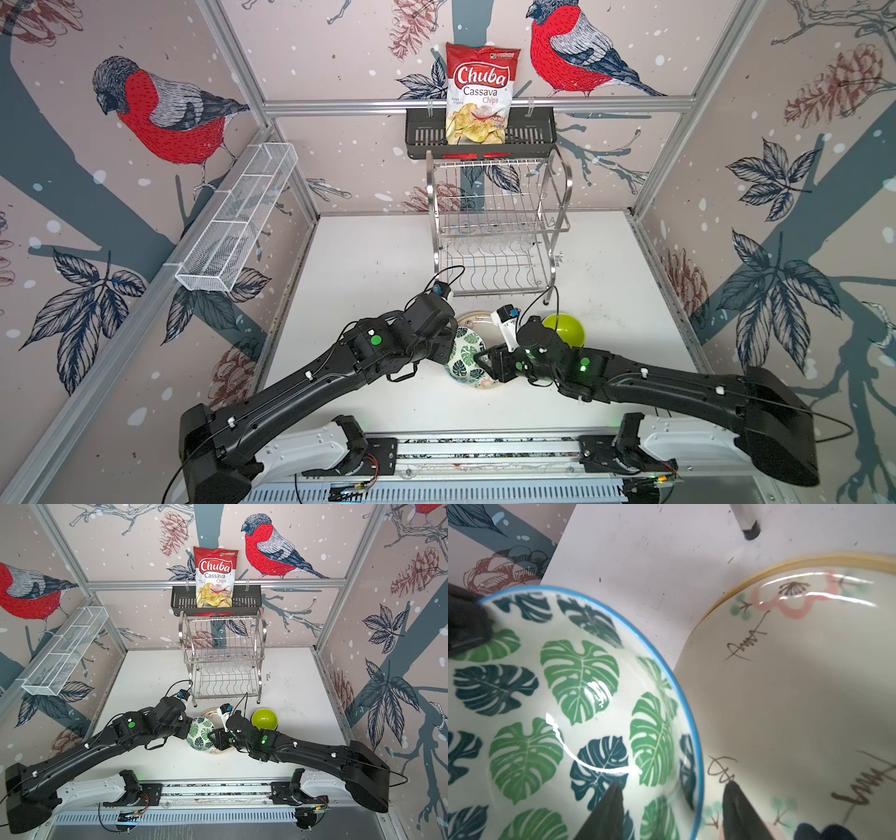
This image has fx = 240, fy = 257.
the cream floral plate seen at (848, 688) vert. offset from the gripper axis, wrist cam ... Up by 0.6 cm
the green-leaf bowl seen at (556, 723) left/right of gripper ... Left
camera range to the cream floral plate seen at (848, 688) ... 14.7 cm
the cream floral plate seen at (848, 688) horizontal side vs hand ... Right
